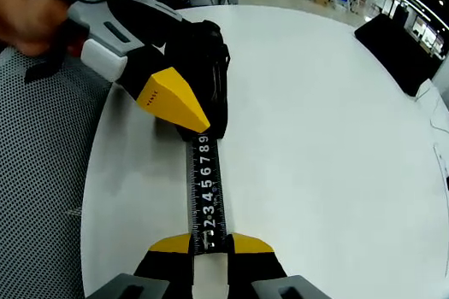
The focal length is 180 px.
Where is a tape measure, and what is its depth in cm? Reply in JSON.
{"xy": [208, 225], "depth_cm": 10.9}
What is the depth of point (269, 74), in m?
0.210
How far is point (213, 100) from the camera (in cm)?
13.8
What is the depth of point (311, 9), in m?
2.014
